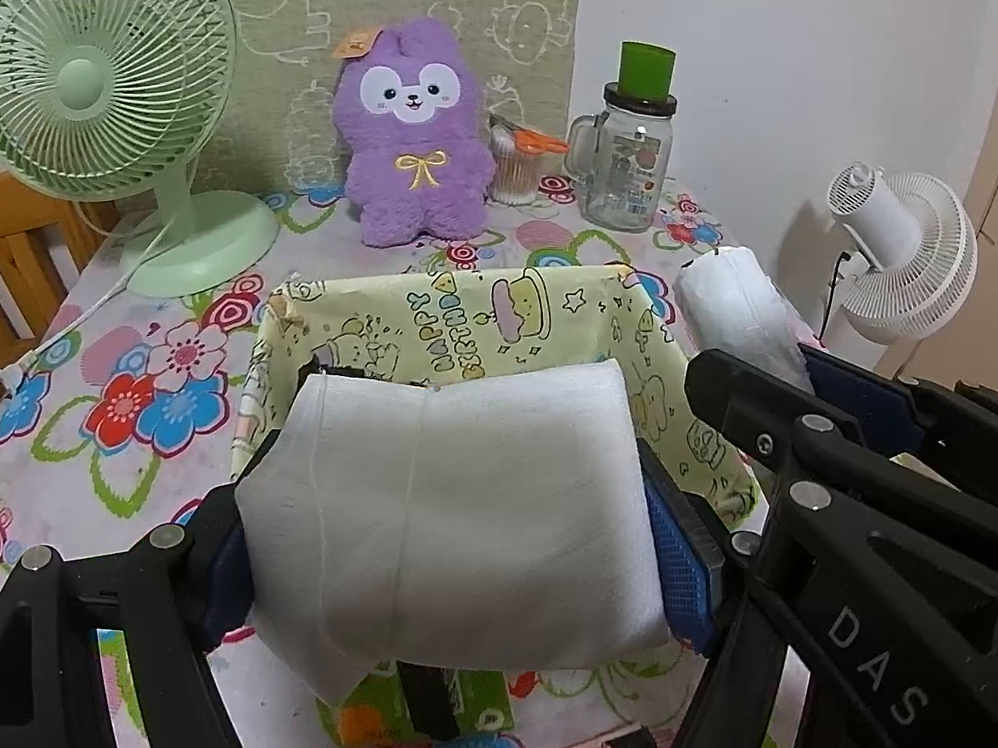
### Horizontally in the camera view, the space between the green fan and the purple plush toy lies on which side of the green fan, left or right?
[1] left [2] right
2

### Suppose the green fan got nudged directly away from the purple plush toy. Would it move to the right or left in the image?
[1] right [2] left
2

### If a background remover erased everything farther away than the nearer of the purple plush toy and the green fan, would the purple plush toy survive?
[1] no [2] yes
1

### For which would a laser rangefinder at the camera measure a longer light flight time: the green fan or the purple plush toy?
[1] the purple plush toy [2] the green fan
1

